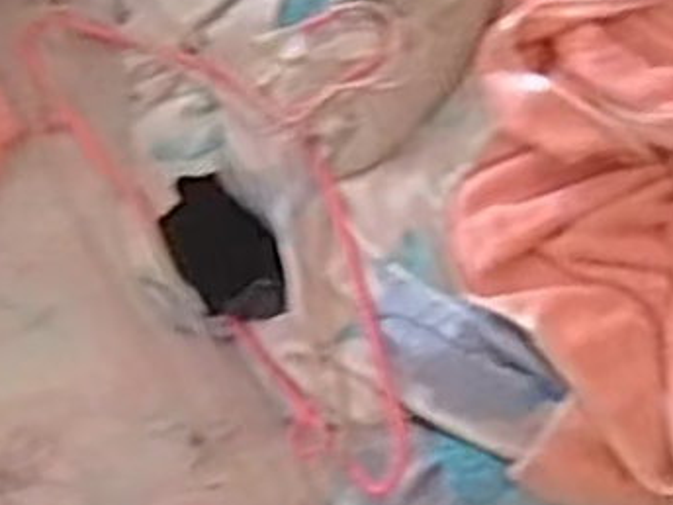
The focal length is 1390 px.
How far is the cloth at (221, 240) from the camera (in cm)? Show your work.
Edge pixels: (177, 181), (278, 316)
Real size ~ 11.2 cm
Size in the image = sqrt((278 - 177)**2 + (316 - 181)**2) = 169 px
Distance = focal length * real size / size in the image = 1390 * 11.2 / 169 = 92.1 cm
